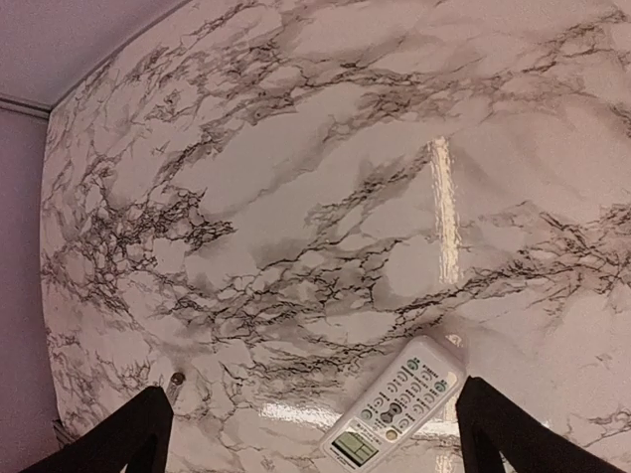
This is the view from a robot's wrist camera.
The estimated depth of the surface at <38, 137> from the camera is 588 mm.
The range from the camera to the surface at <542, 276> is 200 mm.
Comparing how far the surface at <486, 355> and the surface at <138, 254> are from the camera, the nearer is the surface at <486, 355>.
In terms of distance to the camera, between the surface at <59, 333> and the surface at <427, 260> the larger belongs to the surface at <59, 333>.
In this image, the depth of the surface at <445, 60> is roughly 231 mm.
